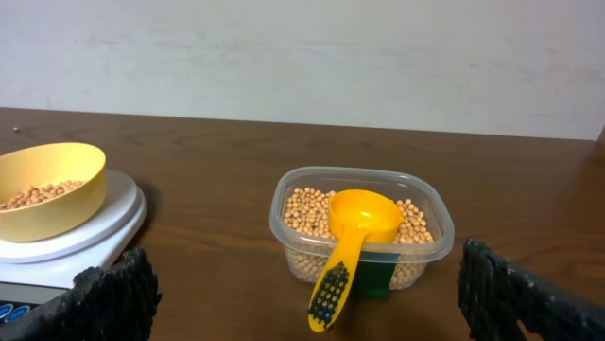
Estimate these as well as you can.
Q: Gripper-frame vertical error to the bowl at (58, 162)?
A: down 6.1 centimetres
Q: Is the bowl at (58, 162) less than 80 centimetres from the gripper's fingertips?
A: yes
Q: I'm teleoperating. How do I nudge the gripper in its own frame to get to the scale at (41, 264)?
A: left 23.1 centimetres / down 11.9 centimetres / forward 13.7 centimetres
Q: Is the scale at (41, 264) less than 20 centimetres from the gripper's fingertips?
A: no
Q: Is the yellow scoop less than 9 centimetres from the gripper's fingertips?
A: no
